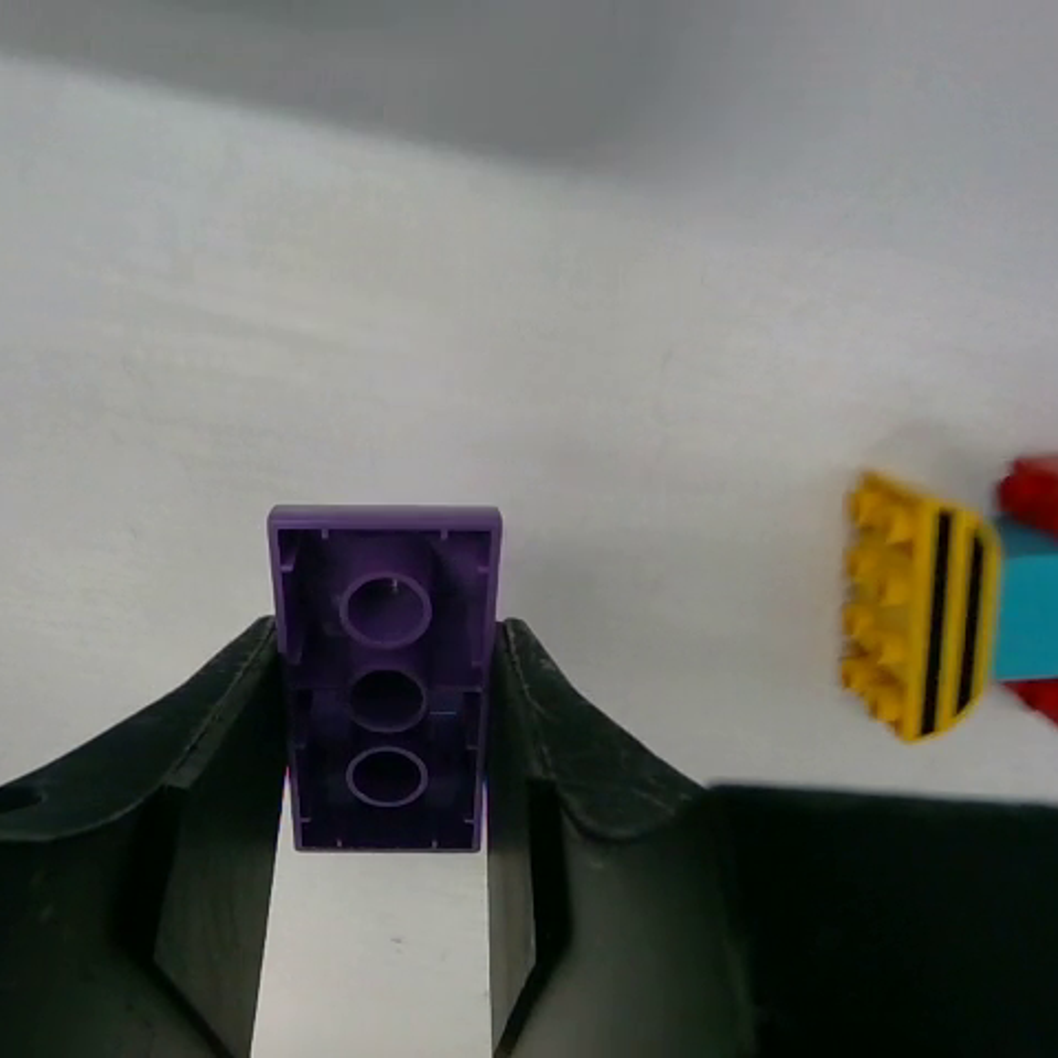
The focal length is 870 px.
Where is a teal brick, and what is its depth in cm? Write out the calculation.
Position in the image: (1043, 571)
Edge pixels: (1039, 678), (1041, 532)
Span in pixels = sqrt((1041 - 1039)^2 + (678 - 532)^2) = 146 px
True span ≈ 3.5 cm
Distance = focal length * true span / span in pixels = 870 * 3.5 / 146 = 20.9 cm
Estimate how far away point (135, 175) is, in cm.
20.8
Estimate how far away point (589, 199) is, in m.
0.206
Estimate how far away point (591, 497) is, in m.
0.227
